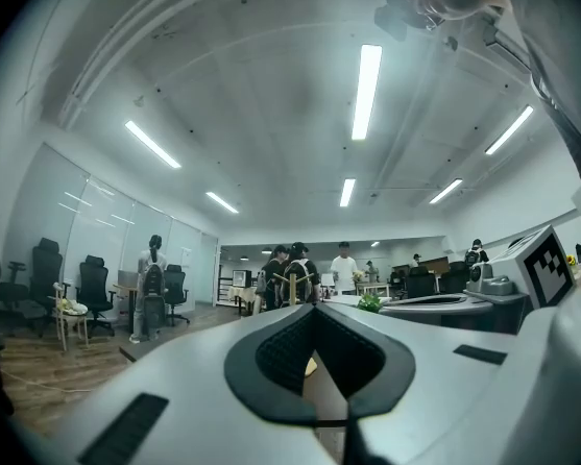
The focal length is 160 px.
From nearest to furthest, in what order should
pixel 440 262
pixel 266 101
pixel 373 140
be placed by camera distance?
pixel 266 101, pixel 373 140, pixel 440 262

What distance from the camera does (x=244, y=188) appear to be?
4.69 m

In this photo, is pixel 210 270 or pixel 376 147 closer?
pixel 376 147

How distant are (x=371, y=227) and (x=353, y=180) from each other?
266.0 cm

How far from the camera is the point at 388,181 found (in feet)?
12.02

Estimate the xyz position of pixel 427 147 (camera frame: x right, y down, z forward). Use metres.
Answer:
(2.820, -1.803, 2.325)

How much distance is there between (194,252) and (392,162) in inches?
217.22

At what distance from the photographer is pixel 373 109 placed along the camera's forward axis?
1.98 m

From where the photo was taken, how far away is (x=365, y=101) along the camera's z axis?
4.242 feet

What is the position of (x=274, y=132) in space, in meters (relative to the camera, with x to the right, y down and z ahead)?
(-0.340, -1.936, 2.768)

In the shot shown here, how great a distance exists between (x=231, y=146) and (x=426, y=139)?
4.06 meters

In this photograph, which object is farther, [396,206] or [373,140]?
[396,206]

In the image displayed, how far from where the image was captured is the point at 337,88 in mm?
1776

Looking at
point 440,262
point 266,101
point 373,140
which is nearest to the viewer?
point 266,101

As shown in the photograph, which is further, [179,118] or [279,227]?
[279,227]

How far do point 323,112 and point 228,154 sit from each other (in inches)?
89.62

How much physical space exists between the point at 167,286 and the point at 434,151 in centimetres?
637.2

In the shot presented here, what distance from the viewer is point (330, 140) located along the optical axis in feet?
9.23

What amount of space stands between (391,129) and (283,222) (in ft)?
13.07

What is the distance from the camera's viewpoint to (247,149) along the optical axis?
3.20 metres

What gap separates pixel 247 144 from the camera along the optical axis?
3.06 m

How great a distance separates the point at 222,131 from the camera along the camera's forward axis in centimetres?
270.9

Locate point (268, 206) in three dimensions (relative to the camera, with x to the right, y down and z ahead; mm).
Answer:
(-764, -883, 5408)
